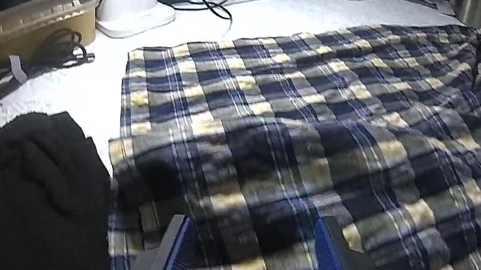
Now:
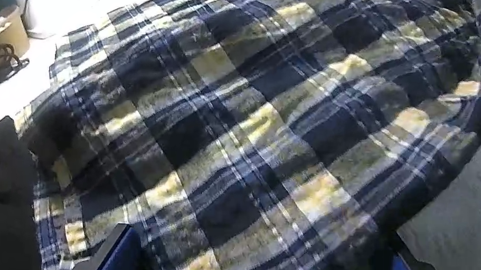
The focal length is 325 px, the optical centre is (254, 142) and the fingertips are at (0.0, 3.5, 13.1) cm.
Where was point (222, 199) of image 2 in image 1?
out of view
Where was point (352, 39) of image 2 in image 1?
[426, 185]
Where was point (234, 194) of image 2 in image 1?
out of view
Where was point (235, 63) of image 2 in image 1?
[334, 180]
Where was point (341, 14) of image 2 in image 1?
[425, 161]
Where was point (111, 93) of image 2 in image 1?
[223, 170]
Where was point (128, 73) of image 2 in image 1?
[243, 158]
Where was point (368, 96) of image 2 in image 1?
[425, 250]
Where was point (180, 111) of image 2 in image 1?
[282, 209]
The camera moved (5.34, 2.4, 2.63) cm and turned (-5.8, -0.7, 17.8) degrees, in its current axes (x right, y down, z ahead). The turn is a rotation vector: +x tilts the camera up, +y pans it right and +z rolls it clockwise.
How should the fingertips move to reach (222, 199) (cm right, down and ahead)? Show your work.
Match in image 1: out of view, so can't triangulate
Estimated depth ≈ 11.4 cm
Right of the camera = (x - centre x) × depth / focal length = (222 - 254) × 11.4 / 325 = -1.1 cm
Down from the camera = (y - centre y) × depth / focal length = (199 - 142) × 11.4 / 325 = 2.0 cm
From the fingertips = (right, down, depth) - fingertips = (-1.1, 2.0, 11.4) - (0.0, 3.5, 13.1) = (-1.1, -1.5, -1.7) cm
Would the fingertips close on that exact spot? maybe
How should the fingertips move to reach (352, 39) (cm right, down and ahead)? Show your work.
Match in image 1: (426, 185)
Lens distortion: too large to triangulate
Estimated depth ≈ 14.2 cm
Right of the camera ≈ 4.6 cm
Down from the camera ≈ -4.8 cm
From the fingertips = (right, down, depth) - fingertips = (4.6, -4.8, 14.2) - (0.0, 3.5, 13.1) = (4.6, -8.3, 1.1) cm
Would the fingertips close on that exact spot? no
